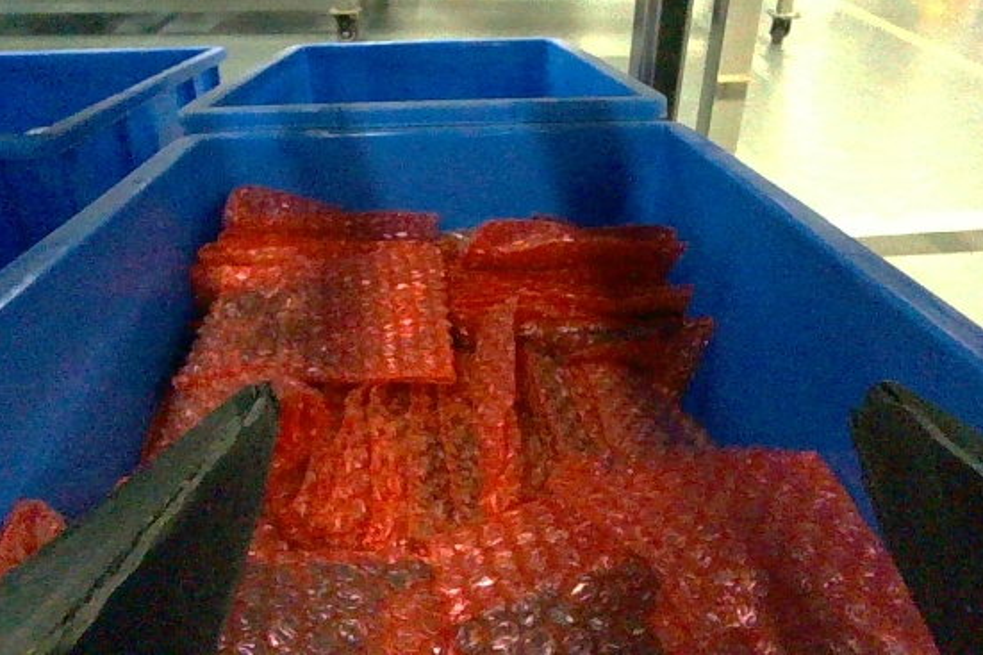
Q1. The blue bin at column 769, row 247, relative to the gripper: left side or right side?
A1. right

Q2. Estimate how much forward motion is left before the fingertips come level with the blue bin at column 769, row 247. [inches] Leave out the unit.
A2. 9

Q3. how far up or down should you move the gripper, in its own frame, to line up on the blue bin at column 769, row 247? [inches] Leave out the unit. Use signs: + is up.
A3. -4

